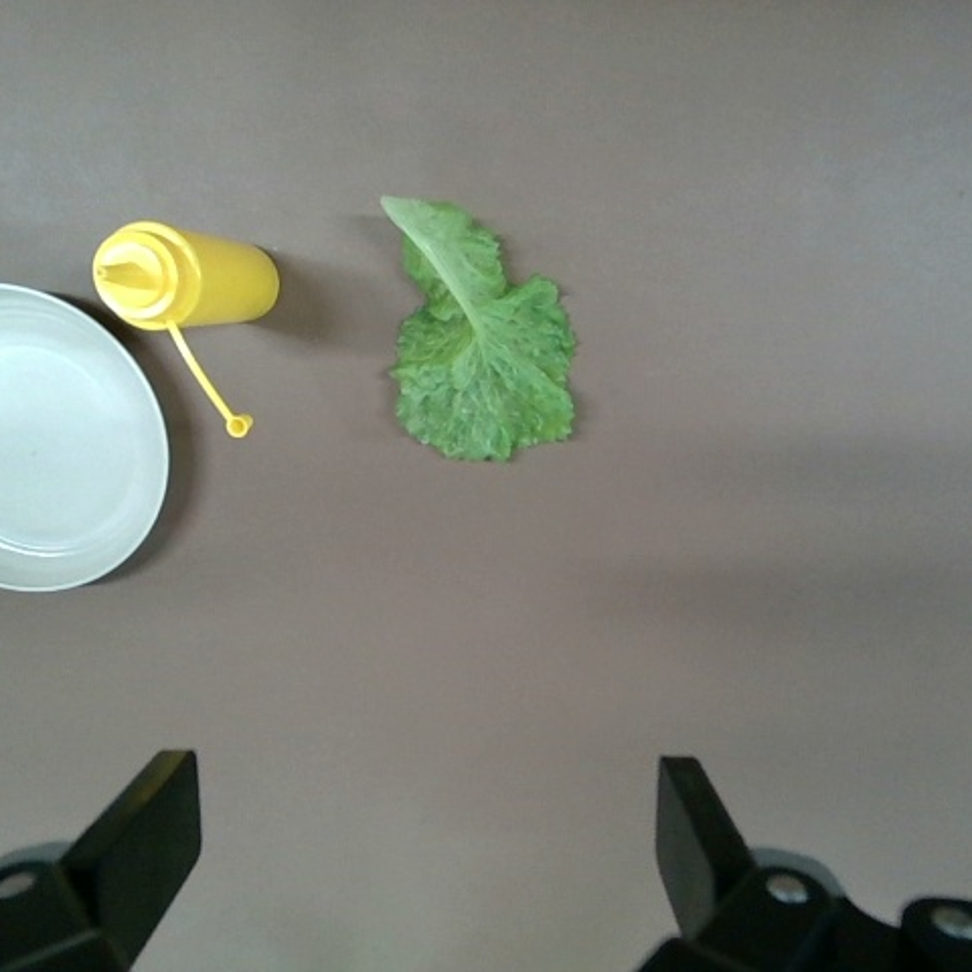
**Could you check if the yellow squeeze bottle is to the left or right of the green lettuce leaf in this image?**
left

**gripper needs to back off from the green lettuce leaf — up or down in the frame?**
down

